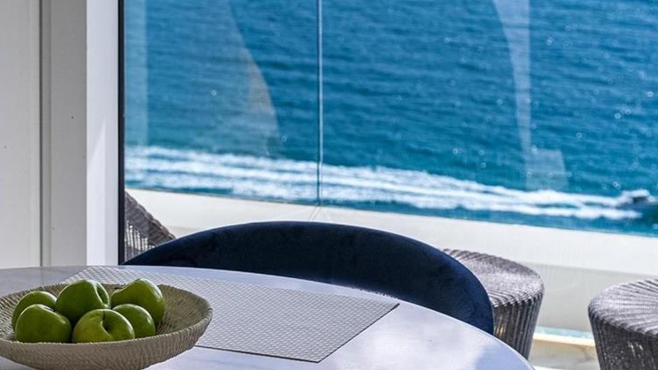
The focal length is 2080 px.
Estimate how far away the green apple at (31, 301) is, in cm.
281.7
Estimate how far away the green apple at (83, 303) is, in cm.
280.3
